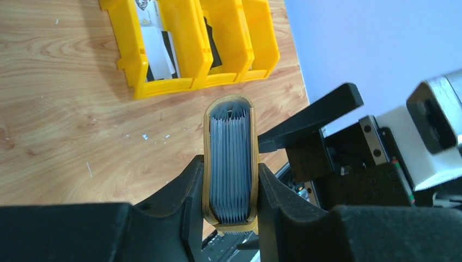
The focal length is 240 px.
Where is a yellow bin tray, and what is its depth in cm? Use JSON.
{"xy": [163, 88], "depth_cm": 37.1}
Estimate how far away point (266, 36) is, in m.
0.564
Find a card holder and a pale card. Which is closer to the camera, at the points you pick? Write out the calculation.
Card holder: at (231, 136), depth ≈ 12.7 cm
Pale card: at (158, 54), depth ≈ 39.7 cm
Depths: 12.7 < 39.7
Closer to the camera: card holder
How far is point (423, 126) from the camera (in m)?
0.156
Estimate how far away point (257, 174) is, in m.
0.117
